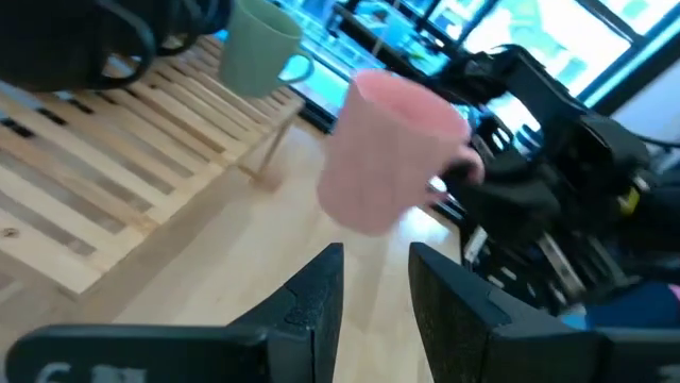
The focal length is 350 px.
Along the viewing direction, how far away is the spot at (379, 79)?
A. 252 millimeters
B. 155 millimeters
A
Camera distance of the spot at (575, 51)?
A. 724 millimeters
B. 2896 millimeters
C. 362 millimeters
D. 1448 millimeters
B
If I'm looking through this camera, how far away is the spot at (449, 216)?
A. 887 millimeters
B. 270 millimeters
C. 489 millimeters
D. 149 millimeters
A
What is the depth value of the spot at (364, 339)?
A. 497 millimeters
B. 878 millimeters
A
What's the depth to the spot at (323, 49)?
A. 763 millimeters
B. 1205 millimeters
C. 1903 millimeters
B
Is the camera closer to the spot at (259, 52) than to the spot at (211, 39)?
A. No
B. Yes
B
